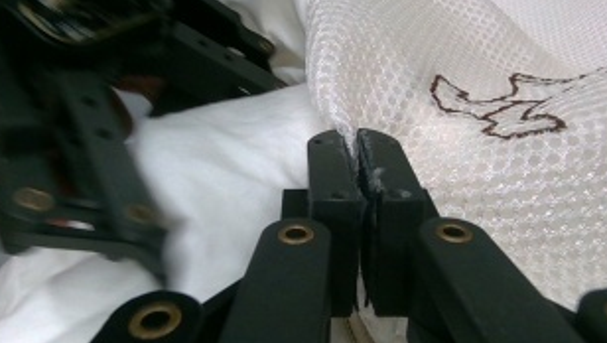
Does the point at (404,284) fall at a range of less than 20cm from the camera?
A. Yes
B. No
A. Yes
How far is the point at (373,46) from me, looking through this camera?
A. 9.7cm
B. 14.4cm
B. 14.4cm
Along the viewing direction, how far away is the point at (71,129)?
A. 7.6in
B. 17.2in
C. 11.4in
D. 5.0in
D. 5.0in
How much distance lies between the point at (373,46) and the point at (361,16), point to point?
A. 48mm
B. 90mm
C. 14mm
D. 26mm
C. 14mm
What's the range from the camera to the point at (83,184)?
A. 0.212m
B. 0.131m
B. 0.131m
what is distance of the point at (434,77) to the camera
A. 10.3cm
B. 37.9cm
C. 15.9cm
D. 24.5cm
C. 15.9cm
